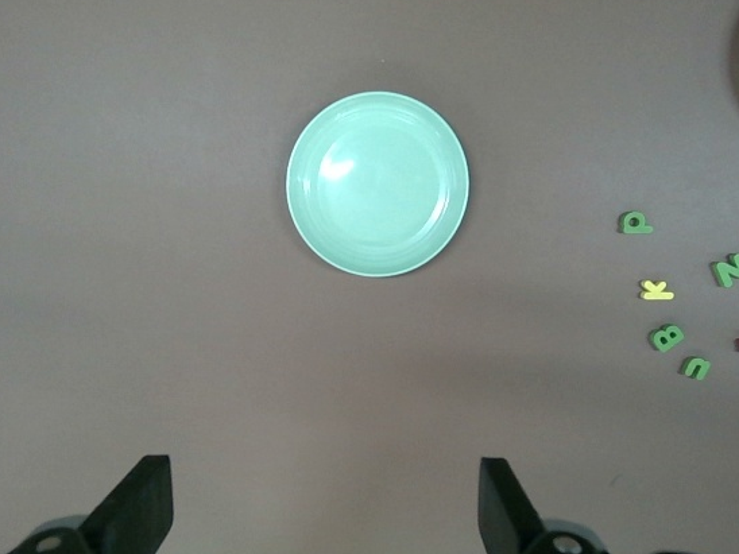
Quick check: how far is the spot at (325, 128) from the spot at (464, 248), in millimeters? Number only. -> 207
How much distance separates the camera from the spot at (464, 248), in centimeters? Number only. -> 60.7
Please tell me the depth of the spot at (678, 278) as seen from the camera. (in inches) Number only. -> 23.9
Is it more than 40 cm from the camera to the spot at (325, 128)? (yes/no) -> Yes.
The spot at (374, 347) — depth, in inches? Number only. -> 24.6
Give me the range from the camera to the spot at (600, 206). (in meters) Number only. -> 0.598
